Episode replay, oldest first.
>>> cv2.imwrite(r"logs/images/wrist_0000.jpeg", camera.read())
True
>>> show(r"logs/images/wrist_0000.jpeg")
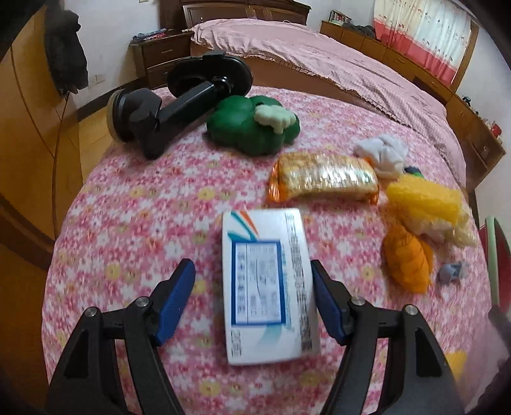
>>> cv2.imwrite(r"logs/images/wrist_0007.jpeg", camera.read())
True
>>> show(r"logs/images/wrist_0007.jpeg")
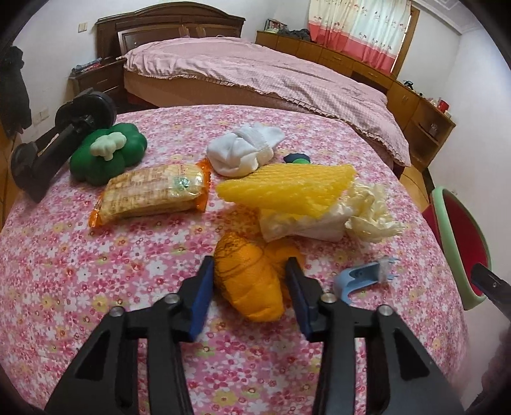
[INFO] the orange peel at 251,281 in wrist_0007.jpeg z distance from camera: 3.9in
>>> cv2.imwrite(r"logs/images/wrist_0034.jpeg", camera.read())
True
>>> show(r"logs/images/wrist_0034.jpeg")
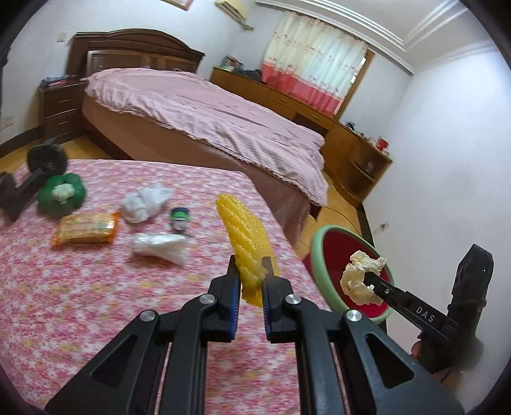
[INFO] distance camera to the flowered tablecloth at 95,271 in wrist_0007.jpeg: 4.0in
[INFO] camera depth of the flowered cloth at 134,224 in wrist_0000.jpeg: 4.9in
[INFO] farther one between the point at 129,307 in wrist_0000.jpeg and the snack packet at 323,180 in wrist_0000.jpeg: the snack packet at 323,180 in wrist_0000.jpeg
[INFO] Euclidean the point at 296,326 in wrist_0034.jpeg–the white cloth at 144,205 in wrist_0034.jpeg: 9.7in
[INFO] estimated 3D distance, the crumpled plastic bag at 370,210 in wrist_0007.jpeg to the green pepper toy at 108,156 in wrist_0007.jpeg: 8.7in
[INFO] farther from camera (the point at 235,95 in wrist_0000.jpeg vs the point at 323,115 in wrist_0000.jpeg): the point at 323,115 in wrist_0000.jpeg
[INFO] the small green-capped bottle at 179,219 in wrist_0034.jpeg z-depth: 10.6in
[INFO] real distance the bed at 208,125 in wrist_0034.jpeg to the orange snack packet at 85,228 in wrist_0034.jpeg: 33.7in
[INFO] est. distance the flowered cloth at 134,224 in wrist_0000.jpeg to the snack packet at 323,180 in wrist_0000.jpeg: 5.7in
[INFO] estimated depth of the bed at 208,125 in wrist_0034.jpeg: 35.5in
